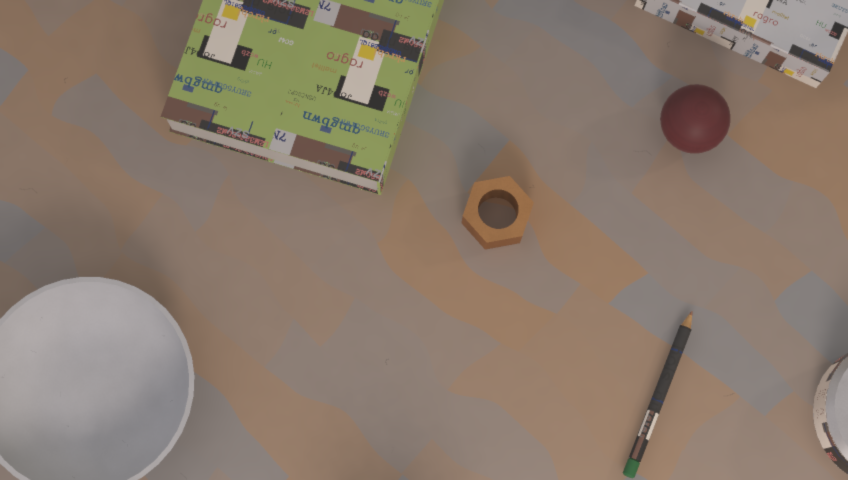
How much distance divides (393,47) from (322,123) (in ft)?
0.214

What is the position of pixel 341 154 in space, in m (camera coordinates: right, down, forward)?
(-0.050, -0.052, 0.846)

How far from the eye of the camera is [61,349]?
0.846m

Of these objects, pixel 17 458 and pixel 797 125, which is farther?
pixel 797 125

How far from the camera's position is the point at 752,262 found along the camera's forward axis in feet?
2.842

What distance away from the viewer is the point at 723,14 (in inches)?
34.21

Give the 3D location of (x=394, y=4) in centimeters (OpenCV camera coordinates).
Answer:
(-1.8, -14.6, 86.8)

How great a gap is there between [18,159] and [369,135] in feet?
0.733

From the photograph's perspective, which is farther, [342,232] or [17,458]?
[342,232]

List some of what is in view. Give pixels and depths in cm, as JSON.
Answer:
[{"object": "pen", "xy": [658, 398], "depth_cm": 83.9}, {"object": "ball", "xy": [695, 118], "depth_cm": 84.3}]

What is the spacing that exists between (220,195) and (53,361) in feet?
0.469

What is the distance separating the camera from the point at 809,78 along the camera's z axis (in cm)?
88.2

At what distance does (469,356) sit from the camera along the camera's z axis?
852mm

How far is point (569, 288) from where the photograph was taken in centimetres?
86.1

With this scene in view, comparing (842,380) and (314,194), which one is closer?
(842,380)

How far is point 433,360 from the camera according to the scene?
85.1cm

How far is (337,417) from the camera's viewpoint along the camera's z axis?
0.843 meters

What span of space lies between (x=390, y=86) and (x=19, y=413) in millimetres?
297
